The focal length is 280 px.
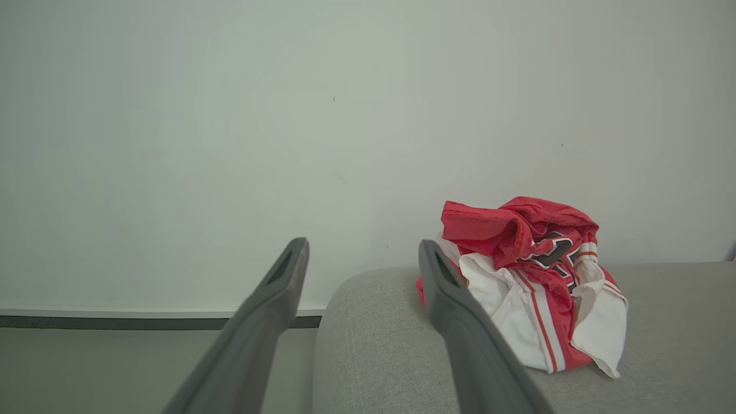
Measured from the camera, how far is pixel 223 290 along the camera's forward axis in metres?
0.72

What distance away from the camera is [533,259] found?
29.2 cm

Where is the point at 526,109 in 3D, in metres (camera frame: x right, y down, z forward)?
(0.366, -0.272, 0.621)

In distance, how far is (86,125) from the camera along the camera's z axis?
1.735ft

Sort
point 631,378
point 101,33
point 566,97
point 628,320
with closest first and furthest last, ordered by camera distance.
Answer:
1. point 631,378
2. point 628,320
3. point 101,33
4. point 566,97

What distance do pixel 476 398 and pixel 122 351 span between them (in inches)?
35.38

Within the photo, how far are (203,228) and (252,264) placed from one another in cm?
13.9

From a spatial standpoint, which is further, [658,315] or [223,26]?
[223,26]

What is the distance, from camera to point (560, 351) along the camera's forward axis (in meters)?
0.26

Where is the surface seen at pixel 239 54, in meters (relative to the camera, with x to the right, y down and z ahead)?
(-0.238, -0.330, 0.517)

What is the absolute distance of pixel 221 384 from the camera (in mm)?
57

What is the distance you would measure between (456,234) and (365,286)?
173 millimetres

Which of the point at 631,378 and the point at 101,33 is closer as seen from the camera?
the point at 631,378

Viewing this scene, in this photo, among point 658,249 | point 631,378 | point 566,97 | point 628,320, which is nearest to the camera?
point 631,378

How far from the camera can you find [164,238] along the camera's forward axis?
2.114 feet

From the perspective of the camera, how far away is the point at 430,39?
0.54 m

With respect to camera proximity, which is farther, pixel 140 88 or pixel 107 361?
pixel 107 361

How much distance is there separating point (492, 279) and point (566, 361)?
0.10 metres

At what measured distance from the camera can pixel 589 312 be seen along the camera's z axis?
26.9 centimetres

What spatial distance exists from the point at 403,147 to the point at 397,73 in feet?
0.48

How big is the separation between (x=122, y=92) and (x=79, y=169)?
0.20 m

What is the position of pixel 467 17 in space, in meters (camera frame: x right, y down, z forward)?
(0.201, -0.417, 0.534)

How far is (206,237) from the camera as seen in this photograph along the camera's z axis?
0.66 m
